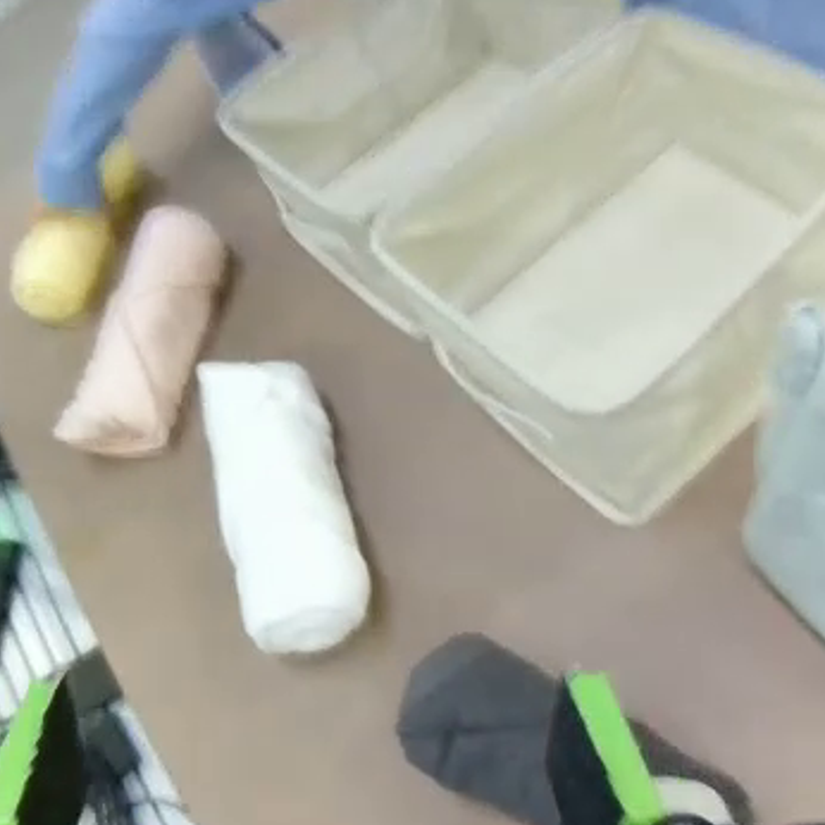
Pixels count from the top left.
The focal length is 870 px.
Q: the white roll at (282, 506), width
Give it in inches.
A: 3.3
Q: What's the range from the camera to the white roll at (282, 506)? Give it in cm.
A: 55.5
